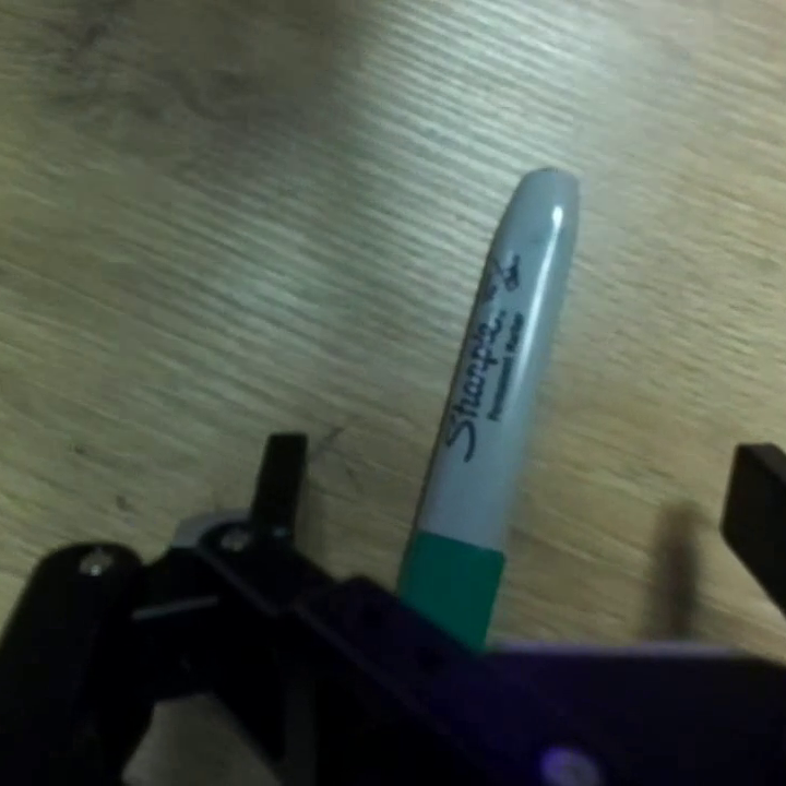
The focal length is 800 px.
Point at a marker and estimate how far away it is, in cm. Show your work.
Pixel: (455, 555)
Edge pixels: (451, 392), (534, 413)
Span in the image = √((534 - 451)² + (413 - 392)²) = 86 px
True span ≈ 1.8 cm
Depth = focal length · true span / span in the image = 800 · 1.8 / 86 = 16.7 cm
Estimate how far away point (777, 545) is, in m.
0.143
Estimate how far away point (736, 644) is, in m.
0.177
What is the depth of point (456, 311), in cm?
18.7
